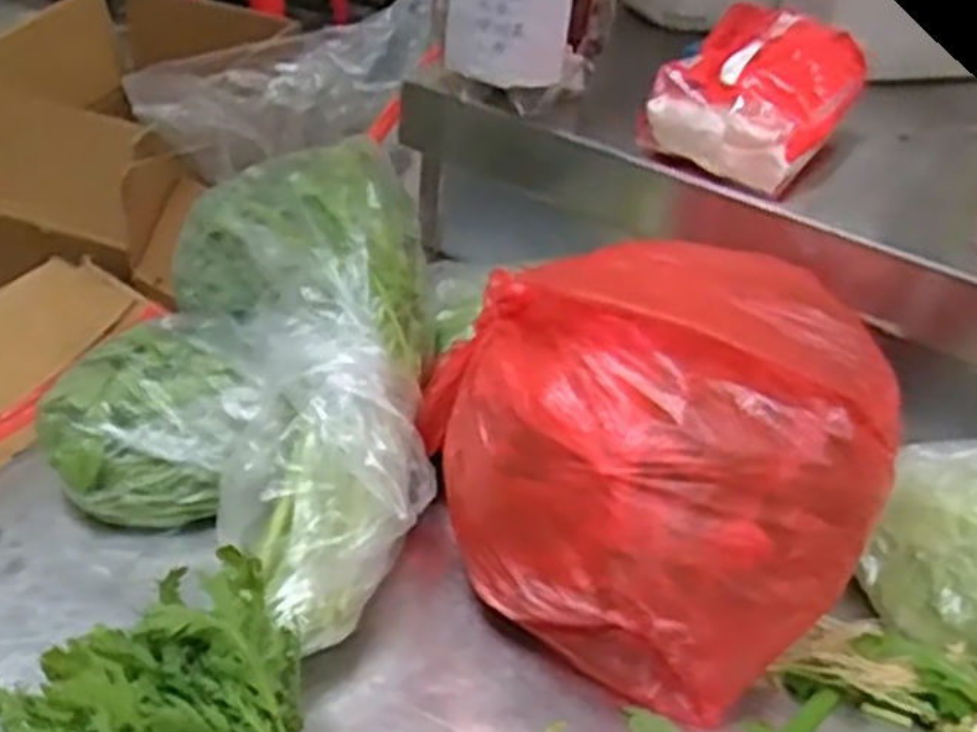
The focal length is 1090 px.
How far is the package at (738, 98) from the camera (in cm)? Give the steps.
Endpoints: (659, 68), (831, 134)
Real size ≈ 10.1 cm
Apparent size = √((831 − 659)² + (134 − 68)²) = 184 px
Depth = focal length × real size / apparent size = 1090 × 10.1 / 184 = 59.8 cm
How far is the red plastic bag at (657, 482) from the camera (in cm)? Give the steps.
Endpoints: (681, 240), (681, 725)
Real size ≈ 22.4 cm
Apparent size = 725 − 240 = 485 px
Depth = focal length × real size / apparent size = 1090 × 22.4 / 485 = 50.3 cm
